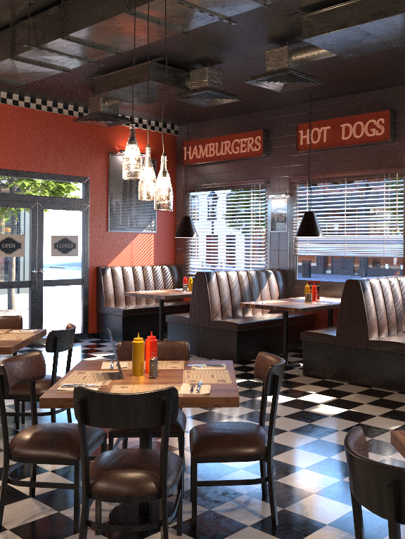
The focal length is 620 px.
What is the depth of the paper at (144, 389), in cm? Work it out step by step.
Edge pixels: (110, 389), (179, 388)
Actual size ≈ 34.6 cm
Size in the image = √((179 - 110)² + (389 - 388)²) = 69 px
Depth = focal length · actual size / size in the image = 620 · 34.6 / 69 = 310.9 cm
